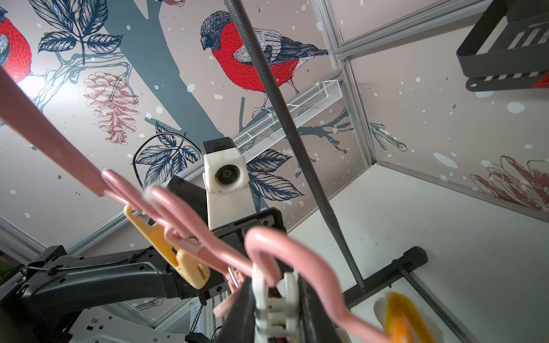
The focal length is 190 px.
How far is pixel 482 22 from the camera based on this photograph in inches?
10.80

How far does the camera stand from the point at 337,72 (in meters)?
0.659

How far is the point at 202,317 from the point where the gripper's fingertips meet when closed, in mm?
683

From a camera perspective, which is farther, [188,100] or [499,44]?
[188,100]

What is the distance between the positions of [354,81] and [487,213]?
500 mm

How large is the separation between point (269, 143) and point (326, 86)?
24.8cm

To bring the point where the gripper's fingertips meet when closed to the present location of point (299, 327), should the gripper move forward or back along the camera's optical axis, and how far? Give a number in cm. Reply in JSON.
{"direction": "back", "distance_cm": 1.9}

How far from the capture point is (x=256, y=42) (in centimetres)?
21.0

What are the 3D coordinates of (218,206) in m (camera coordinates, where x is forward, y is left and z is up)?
(0.185, 0.055, -0.033)

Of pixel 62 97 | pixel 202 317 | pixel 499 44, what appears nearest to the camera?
pixel 499 44

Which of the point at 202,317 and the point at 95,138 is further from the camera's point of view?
the point at 202,317

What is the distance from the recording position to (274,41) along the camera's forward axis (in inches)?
23.33

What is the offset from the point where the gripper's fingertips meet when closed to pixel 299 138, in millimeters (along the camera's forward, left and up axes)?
(171, -33, 90)

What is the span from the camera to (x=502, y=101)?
394 millimetres

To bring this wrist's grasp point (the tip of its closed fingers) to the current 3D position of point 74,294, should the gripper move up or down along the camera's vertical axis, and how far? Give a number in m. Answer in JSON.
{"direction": "down", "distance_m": 0.102}

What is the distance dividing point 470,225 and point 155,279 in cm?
64.1

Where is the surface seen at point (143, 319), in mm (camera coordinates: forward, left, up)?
(662, 456, -482)

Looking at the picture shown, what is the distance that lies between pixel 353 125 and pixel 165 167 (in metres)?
0.686

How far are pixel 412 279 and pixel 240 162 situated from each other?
46.0 centimetres

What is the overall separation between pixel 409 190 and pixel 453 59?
13.21 inches

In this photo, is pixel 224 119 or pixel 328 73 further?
pixel 328 73

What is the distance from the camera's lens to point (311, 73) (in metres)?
0.656

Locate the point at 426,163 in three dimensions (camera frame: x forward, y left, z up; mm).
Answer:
(618, -486, 17)

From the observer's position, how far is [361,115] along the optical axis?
0.734 m

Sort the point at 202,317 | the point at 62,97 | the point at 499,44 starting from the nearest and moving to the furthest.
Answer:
1. the point at 499,44
2. the point at 62,97
3. the point at 202,317

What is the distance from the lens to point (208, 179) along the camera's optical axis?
16.4 cm

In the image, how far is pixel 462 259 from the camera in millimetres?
404
